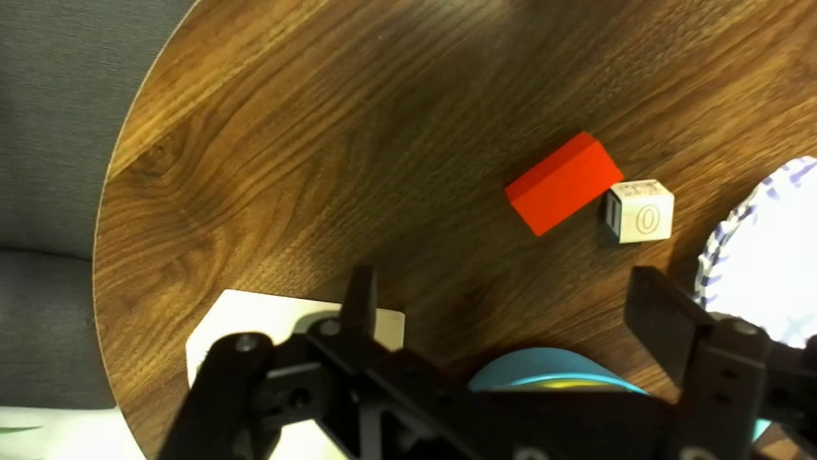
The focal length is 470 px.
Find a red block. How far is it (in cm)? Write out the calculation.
Pixel: (577, 173)
Opposite edges: (519, 214), (606, 152)
Size in the image = √((606 - 519)² + (214 - 152)²) = 107 px
Real size ≈ 5.9 cm
Distance = focal length · real size / size in the image = 470 · 5.9 / 107 = 25.9 cm
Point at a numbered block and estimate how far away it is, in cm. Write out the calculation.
Pixel: (639, 200)
Opposite edges: (637, 180), (643, 241)
Size in the image = √((643 - 637)² + (241 - 180)²) = 61 px
Real size ≈ 3.8 cm
Distance = focal length · real size / size in the image = 470 · 3.8 / 61 = 29.3 cm
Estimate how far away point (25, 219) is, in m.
1.050
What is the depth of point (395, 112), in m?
0.287
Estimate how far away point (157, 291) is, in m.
0.346
